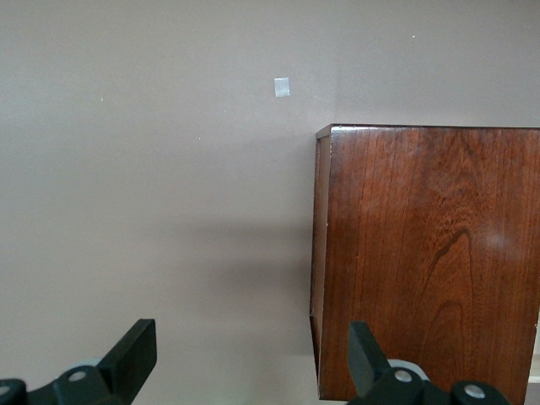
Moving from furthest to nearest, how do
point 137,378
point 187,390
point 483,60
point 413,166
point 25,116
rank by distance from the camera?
point 187,390, point 25,116, point 483,60, point 413,166, point 137,378

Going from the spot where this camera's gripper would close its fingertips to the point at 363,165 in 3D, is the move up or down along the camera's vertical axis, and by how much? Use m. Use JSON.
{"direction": "up", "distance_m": 0.107}

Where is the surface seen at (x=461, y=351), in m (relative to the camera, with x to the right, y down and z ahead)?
(0.230, 0.178, 0.396)

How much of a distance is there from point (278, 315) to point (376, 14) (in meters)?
0.55

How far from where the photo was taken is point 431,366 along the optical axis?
0.40 meters

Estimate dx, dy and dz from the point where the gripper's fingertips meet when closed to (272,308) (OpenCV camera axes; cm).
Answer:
(1.1, 13.1, 45.4)

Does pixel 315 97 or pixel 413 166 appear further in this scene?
pixel 315 97

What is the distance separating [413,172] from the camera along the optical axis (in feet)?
1.19

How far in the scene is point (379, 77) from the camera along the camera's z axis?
0.55 m

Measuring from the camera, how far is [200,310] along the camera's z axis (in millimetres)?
625

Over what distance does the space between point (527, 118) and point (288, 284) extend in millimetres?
499

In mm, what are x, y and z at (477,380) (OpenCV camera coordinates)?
(254, 216, 402)

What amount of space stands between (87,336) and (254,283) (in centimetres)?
35.4

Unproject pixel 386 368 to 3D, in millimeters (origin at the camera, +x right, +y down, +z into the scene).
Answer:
(40, 57, 113)

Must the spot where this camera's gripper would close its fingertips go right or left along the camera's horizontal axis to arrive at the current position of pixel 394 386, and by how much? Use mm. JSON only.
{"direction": "right", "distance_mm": 48}

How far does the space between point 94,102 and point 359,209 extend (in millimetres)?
493

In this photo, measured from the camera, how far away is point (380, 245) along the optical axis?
1.236 feet

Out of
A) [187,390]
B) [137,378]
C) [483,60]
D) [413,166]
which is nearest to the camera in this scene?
[137,378]

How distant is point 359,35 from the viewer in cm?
53.5

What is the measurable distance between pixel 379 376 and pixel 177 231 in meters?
0.54

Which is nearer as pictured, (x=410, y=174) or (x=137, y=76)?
(x=410, y=174)

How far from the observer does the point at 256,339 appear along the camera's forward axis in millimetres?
630

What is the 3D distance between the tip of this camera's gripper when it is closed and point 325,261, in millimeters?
231

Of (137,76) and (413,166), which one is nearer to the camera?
(413,166)

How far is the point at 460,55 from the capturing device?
534 mm

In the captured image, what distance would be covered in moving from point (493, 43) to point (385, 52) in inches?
6.85

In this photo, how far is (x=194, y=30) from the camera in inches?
21.41
